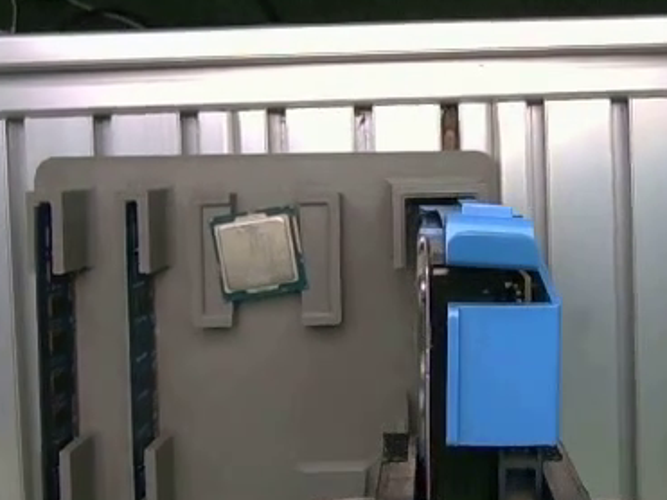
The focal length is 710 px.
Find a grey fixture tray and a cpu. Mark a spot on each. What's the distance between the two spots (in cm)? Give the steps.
Grey fixture tray: pixel (301, 446), depth ≈ 32.3 cm
Cpu: pixel (256, 252), depth ≈ 30.8 cm
Gap across the image ≈ 9.2 cm
Depth gap = 32.3 - 30.8 = 1.5 cm
Distance = sqrt(gap across the image^2 + depth gap^2) = sqrt(9.2^2 + 1.5^2) = 9.3 cm
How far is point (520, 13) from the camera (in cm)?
117.9
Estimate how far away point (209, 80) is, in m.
0.327
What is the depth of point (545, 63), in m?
0.333
